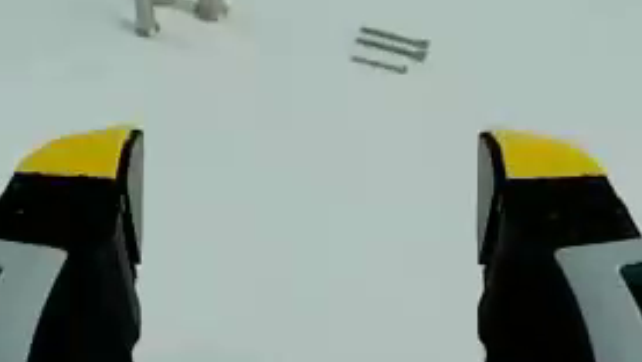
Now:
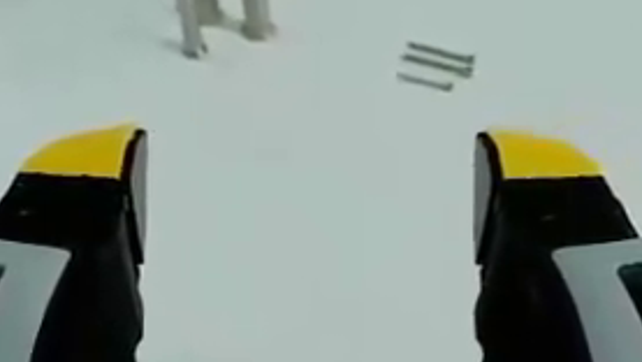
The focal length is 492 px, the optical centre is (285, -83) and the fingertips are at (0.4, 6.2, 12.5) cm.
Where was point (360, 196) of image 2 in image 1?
[320, 173]
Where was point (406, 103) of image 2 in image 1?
[361, 86]
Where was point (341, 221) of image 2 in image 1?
[304, 199]
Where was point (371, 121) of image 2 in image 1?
[328, 101]
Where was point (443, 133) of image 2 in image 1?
[400, 116]
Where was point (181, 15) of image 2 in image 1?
out of view
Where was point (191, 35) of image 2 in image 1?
[144, 15]
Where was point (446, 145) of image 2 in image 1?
[403, 128]
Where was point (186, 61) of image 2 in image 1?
[139, 40]
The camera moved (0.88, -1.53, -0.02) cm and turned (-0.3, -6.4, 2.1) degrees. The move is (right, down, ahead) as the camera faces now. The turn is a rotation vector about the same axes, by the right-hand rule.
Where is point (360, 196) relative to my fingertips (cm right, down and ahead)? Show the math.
Same point in image 1: (320, 173)
Lens distortion: too large to triangulate
Depth by eye ≈ 22.0 cm
Right of the camera ≈ 3.8 cm
Down from the camera ≈ 14.2 cm
From the fingertips = (right, down, depth) − fingertips = (3.8, 14.2, 22.0) − (0.4, 6.2, 12.5) = (3.4, 8.0, 9.5) cm
Between the fingers? no
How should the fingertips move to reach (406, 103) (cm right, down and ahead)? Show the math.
Same point in image 1: (361, 86)
Lens distortion: too large to triangulate
Depth by eye ≈ 28.5 cm
Right of the camera ≈ 7.5 cm
Down from the camera ≈ 11.6 cm
From the fingertips = (right, down, depth) − fingertips = (7.5, 11.6, 28.5) − (0.4, 6.2, 12.5) = (7.1, 5.4, 16.0) cm
Between the fingers? no
